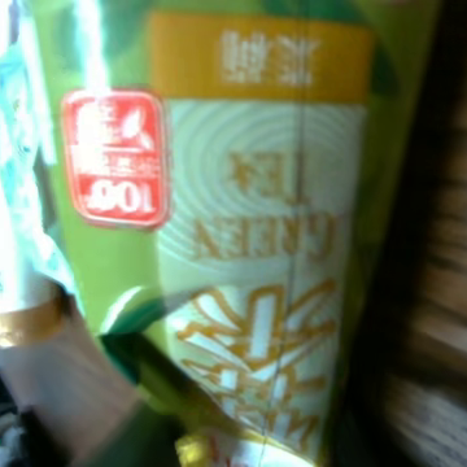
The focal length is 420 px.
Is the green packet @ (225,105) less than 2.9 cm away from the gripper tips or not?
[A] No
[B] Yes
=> [A]
